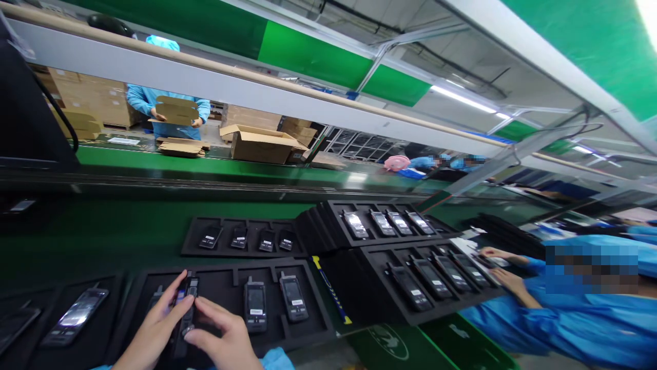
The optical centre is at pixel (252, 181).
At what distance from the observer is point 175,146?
129.7cm

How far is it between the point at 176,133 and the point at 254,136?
727mm

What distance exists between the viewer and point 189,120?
49.36 inches

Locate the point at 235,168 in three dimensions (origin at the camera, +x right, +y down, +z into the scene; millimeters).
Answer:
(-132, -136, 1296)

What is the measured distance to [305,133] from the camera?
3.678 meters

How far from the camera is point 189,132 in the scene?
1.526 metres

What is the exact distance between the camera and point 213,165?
1311mm

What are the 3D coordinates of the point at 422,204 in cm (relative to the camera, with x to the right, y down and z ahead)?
(79.2, 14.5, 75.3)

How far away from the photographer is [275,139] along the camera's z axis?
1.225 metres

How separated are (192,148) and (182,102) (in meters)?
0.420

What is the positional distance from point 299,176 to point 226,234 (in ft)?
4.032

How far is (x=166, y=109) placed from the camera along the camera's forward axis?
1.163m

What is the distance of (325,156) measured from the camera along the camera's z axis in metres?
1.671

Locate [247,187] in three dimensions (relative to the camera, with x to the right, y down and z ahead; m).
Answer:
(-0.034, 0.052, 1.060)

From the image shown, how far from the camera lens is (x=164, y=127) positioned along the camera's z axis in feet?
4.560
